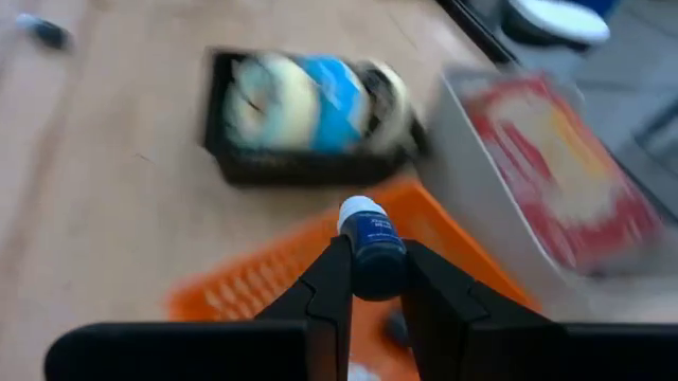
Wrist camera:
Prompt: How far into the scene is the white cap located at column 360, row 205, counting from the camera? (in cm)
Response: It's about 11.5 cm away.

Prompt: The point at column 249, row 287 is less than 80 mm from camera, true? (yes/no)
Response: no

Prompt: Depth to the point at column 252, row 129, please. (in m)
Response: The camera is 0.235 m from the point at column 252, row 129.

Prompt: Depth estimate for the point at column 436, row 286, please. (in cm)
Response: 7.1 cm, roughly.

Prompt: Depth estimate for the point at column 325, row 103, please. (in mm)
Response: 228 mm.

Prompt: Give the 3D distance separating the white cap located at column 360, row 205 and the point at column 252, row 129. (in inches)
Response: Close to 5.7 in.

